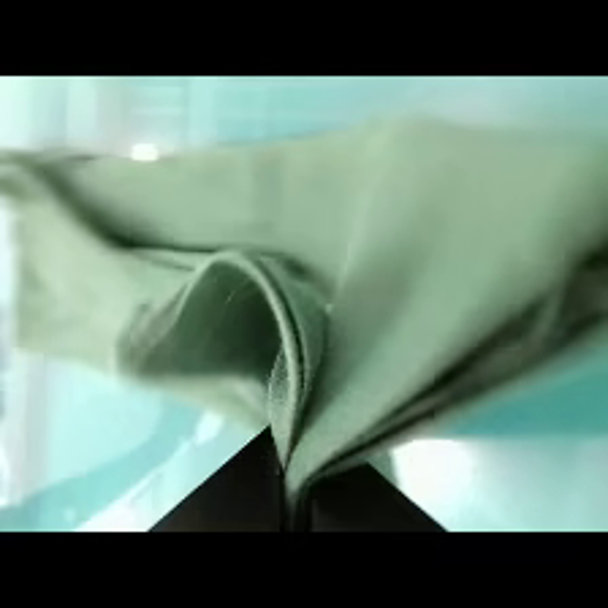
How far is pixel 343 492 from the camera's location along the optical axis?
119 millimetres

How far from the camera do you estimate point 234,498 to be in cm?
11.7

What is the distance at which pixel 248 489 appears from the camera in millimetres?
120

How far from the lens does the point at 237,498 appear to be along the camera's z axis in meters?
0.117

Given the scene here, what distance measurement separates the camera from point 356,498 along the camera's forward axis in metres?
0.117

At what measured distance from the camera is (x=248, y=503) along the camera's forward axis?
11.5 centimetres

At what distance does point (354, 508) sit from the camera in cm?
11.2
